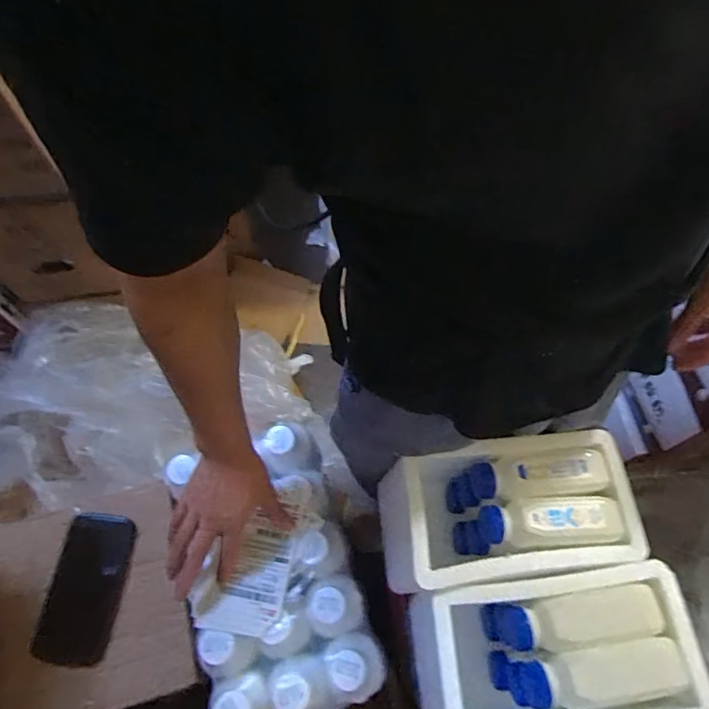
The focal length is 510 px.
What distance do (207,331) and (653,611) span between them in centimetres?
51.7

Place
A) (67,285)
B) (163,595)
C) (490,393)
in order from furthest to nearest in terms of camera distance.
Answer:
1. (67,285)
2. (163,595)
3. (490,393)

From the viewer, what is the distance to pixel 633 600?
0.524 meters

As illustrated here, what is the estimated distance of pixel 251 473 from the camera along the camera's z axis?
0.541 meters

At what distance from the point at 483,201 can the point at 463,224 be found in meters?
0.021

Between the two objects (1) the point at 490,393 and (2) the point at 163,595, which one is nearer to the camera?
(1) the point at 490,393

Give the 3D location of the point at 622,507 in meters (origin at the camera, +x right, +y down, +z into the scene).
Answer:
(0.295, 0.169, 0.561)

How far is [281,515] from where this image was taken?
62.2cm

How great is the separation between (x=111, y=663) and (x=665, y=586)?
2.092ft

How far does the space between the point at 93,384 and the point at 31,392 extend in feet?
0.380

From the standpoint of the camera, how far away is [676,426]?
2.745 ft

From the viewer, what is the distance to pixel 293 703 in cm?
53.8

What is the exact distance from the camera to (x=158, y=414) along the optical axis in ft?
3.485

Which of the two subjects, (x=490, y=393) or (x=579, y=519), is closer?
(x=490, y=393)

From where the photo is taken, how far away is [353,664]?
55.4cm

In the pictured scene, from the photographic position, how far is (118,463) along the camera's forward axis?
1.006 meters

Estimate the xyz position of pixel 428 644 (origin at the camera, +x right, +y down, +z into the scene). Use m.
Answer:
(0.089, 0.351, 0.618)

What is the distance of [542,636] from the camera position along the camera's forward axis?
1.662 feet

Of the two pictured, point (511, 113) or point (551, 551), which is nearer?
point (511, 113)

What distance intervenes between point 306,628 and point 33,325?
2.759 feet

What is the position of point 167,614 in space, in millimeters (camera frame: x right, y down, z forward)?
(-241, 336, 659)

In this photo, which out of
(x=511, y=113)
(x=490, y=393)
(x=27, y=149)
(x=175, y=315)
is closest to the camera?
(x=511, y=113)

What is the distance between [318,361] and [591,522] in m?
0.920
